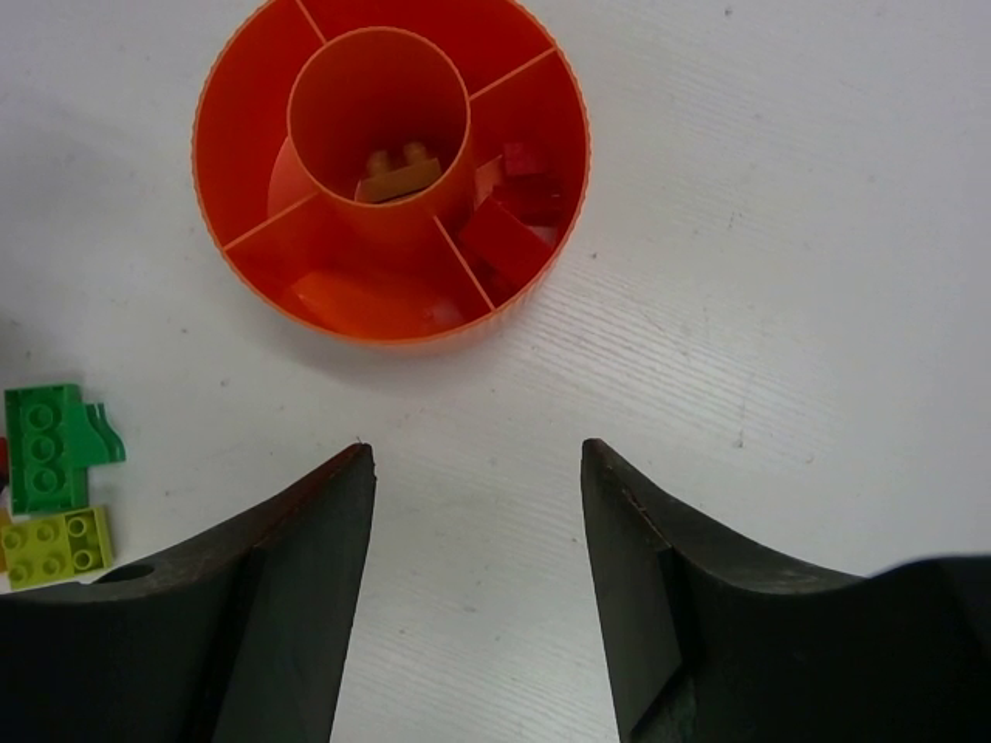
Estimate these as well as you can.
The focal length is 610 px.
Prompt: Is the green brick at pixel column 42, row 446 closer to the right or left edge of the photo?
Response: Left

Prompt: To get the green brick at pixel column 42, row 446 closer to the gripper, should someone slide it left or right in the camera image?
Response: Right

